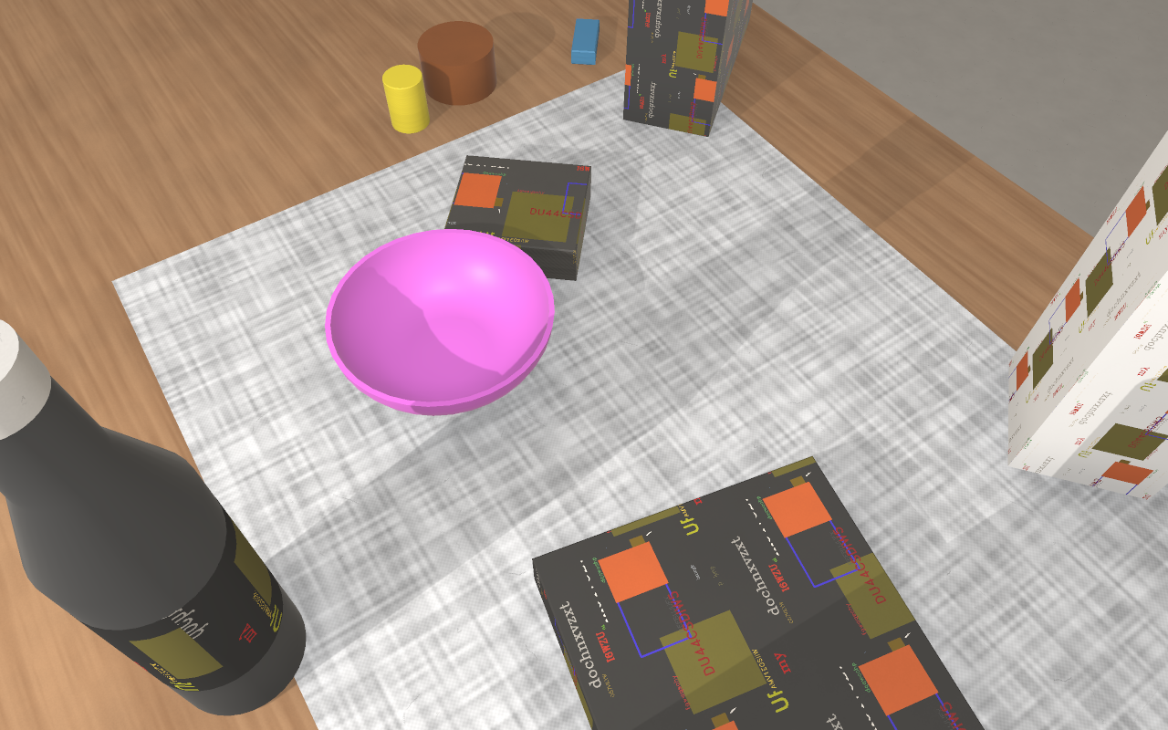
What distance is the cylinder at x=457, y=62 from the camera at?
62.3 cm

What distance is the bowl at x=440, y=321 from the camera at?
52.0 cm

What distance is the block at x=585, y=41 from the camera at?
67.5 cm

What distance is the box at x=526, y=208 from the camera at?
54.3 cm

